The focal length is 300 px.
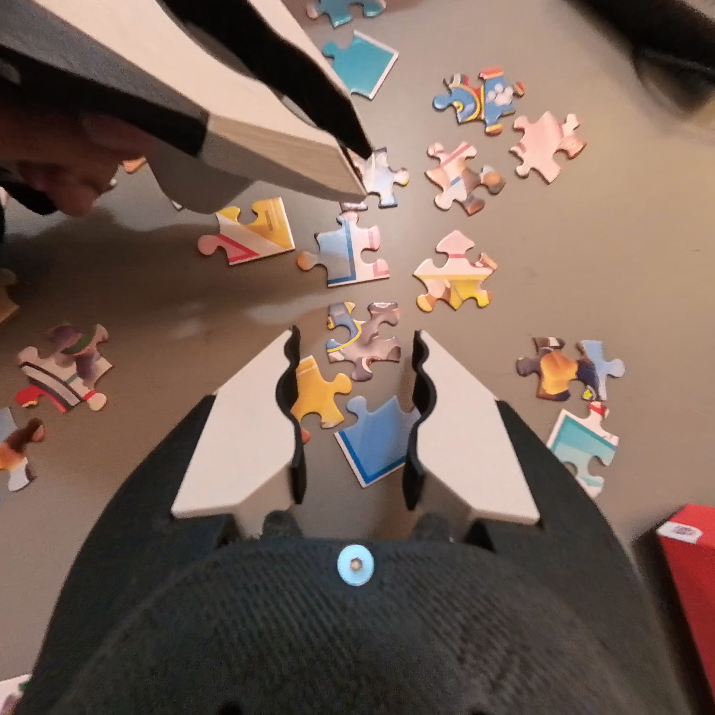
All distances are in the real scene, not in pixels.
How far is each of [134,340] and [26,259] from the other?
76 mm

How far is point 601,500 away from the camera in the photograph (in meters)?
0.158

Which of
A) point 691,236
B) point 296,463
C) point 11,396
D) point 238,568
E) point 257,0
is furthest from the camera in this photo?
point 691,236

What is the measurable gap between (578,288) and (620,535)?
0.442ft

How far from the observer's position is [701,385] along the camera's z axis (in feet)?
0.555

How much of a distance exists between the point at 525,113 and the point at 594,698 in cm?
26.2

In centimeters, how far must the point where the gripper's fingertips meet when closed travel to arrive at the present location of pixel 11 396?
18.0

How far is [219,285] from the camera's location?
16.7 centimetres

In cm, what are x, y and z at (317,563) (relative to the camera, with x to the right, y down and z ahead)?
(-0.7, 3.4, 5.0)

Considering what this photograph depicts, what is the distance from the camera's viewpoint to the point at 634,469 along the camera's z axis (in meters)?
0.161

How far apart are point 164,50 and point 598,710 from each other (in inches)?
5.69

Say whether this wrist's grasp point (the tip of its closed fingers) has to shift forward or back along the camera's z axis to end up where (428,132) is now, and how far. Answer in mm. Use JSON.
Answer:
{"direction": "forward", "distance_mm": 35}

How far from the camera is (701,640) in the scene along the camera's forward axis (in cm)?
13.3

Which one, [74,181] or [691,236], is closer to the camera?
[74,181]

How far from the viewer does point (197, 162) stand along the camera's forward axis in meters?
0.102

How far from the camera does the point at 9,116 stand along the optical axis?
7.9cm

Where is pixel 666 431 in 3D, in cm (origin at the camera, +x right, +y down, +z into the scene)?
(16.9, 4.1, 16.5)

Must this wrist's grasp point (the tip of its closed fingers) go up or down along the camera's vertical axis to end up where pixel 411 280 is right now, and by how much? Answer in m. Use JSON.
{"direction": "up", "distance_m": 0.030}

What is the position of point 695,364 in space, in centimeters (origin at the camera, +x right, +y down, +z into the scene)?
(19.3, 0.4, 17.1)

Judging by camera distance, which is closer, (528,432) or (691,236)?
(528,432)

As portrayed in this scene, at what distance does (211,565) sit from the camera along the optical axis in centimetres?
5.0

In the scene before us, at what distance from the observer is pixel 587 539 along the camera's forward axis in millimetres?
57

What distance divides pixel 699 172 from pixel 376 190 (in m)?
0.205

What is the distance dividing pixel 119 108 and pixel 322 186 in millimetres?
58

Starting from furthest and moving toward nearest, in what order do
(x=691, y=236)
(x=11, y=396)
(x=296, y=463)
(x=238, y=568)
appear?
(x=691, y=236) > (x=11, y=396) > (x=296, y=463) > (x=238, y=568)

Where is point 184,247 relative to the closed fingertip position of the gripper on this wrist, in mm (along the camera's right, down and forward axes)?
(-97, -47, 16)

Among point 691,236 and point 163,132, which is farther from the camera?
point 691,236
